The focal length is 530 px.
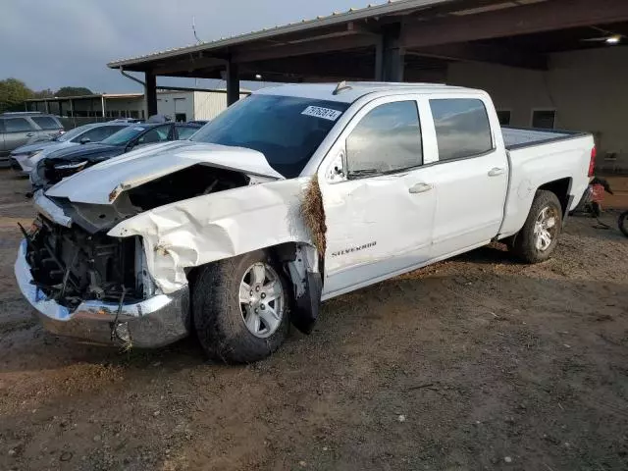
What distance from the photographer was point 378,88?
14.7 ft

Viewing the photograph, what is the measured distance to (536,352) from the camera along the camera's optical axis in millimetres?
4027

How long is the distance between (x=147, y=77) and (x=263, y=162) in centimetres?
1923

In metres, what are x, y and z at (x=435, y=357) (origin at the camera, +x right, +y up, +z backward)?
(0.90, -0.91, -3.93)

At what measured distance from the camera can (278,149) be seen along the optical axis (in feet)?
13.6

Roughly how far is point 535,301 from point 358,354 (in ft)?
7.09

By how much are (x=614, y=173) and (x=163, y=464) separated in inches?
601

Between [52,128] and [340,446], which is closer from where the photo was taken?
[340,446]

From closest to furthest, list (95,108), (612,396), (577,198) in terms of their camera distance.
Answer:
(612,396), (577,198), (95,108)

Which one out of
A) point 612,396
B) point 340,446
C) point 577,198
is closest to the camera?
point 340,446

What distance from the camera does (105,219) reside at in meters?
3.29

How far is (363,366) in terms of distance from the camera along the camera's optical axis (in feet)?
12.4

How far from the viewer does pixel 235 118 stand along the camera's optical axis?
479cm

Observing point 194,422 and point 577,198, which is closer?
point 194,422

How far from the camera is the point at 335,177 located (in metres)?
3.88

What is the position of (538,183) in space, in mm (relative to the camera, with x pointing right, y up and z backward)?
(2468, 578, -5844)

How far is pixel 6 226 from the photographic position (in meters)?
8.33

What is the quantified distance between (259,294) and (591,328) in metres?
2.87

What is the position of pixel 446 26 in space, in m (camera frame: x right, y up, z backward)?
(2.71, 4.25, -10.83)

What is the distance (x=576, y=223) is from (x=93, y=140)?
1161cm

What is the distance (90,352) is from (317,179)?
2.12 metres

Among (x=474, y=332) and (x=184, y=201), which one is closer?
(x=184, y=201)

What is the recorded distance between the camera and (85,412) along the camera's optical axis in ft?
10.5
